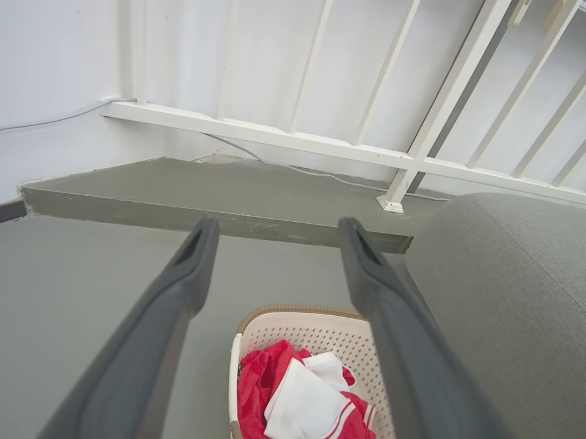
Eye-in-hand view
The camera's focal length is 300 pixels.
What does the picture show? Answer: Two gripper fingers are above a perforated basket holding red and white fabric, with a railing and a raised ledge behind it.
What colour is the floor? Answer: Grey
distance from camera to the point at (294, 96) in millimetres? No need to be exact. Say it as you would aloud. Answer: nine hundred sixty-nine millimetres
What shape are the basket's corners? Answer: The basket's corners are rounded.
